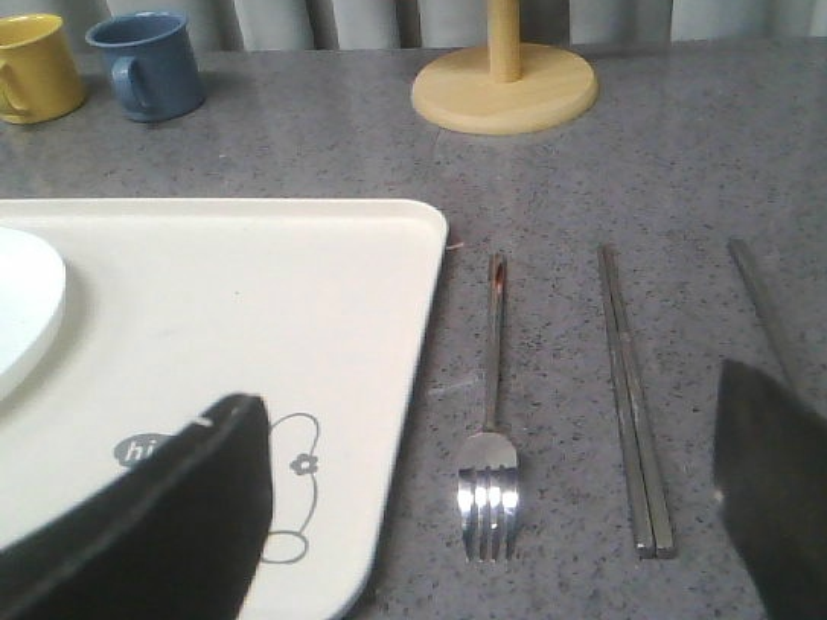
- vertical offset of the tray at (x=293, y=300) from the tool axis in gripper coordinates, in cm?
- In the gripper's own frame, the vertical correction needed to align with the tray at (x=293, y=300) is 10.3 centimeters down.
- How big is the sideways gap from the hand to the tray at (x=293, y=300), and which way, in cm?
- Maybe 10.7 centimeters to the left.
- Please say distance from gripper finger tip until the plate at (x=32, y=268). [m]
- Close to 0.395 meters.
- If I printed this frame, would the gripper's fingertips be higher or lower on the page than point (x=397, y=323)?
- In the frame, the gripper's fingertips appear lower than point (x=397, y=323).
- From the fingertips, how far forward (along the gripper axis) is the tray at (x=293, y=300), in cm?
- The tray at (x=293, y=300): 26.8 centimeters.
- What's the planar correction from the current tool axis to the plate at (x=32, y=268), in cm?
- It's 25.5 centimeters to the left and 9.3 centimeters down in the gripper's frame.
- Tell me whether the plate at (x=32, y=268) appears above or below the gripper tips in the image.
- The plate at (x=32, y=268) appears above the gripper tips in the image.
